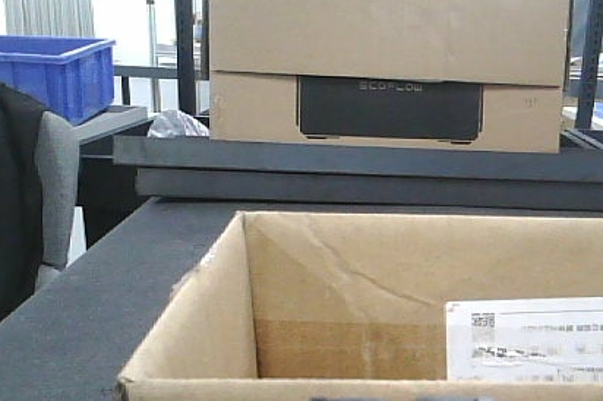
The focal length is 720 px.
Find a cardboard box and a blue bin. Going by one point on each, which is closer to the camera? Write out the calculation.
Cardboard box: pixel (324, 56), depth: about 98.9 cm
Blue bin: pixel (68, 73), depth: about 145.5 cm
Depths: 98.9 < 145.5
Closer: cardboard box
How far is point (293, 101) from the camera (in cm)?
100.7
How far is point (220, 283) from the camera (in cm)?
30.2
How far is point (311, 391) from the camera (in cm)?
20.2
